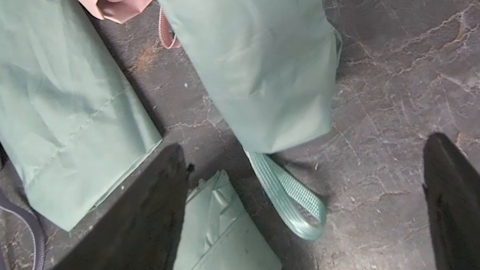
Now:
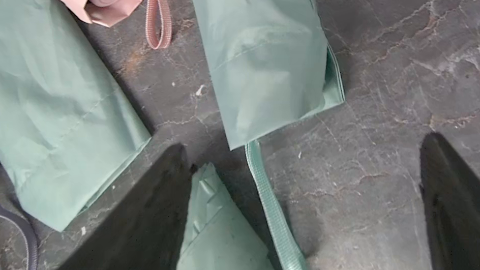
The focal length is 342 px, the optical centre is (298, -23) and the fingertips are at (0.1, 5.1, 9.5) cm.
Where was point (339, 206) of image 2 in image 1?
[356, 223]
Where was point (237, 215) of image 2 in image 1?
[251, 228]
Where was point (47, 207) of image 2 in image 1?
[55, 205]
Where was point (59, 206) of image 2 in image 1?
[68, 205]
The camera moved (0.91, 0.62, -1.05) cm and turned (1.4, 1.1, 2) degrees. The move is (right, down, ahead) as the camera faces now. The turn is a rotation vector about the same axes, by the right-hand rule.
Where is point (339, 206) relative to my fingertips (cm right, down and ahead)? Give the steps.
Match in image 1: (356, 223)
Lens distortion: small
Corrected for the turn = (356, 223) rotated by (-1.4, -1.1, -2) degrees = (359, 233)
Parallax in y = 233 - 206 = 27 px
Pixels from centre = 233 - (-23) = 256 px
Depth = (focal length * move down - pixels from centre * move ahead) / parallax = (342 * 0.62 - 256 * (-1.05)) / 27 = (212.04 - (-268.8)) / 27 = 480.84 / 27 = 17.8 cm
Right of the camera ≈ 2.1 cm
Down from the camera ≈ 11.2 cm
Offset = (right, down, depth) - fingertips = (2.1, 11.2, 17.8) - (0.1, 5.1, 9.5) = (2.0, 6.1, 8.3) cm
Would closing now pinch that exact spot? no
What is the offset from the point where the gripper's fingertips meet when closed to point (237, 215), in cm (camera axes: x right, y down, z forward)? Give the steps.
Match in image 1: (251, 228)
Lens distortion: small
Corrected for the turn = (251, 228) rotated by (-1.4, -1.1, -2) degrees = (252, 243)
Parallax in y = 243 - 215 = 28 px
Pixels from centre = 243 - (-23) = 266 px
Depth = (focal length * move down - pixels from centre * move ahead) / parallax = (342 * 0.62 - 266 * (-1.05)) / 28 = (212.04 - (-279.3)) / 28 = 491.34 / 28 = 17.5 cm
Right of the camera ≈ -3.1 cm
Down from the camera ≈ 11.4 cm
Offset = (right, down, depth) - fingertips = (-3.1, 11.4, 17.5) - (0.1, 5.1, 9.5) = (-3.2, 6.3, 8.0) cm
Would closing now pinch that exact spot? no
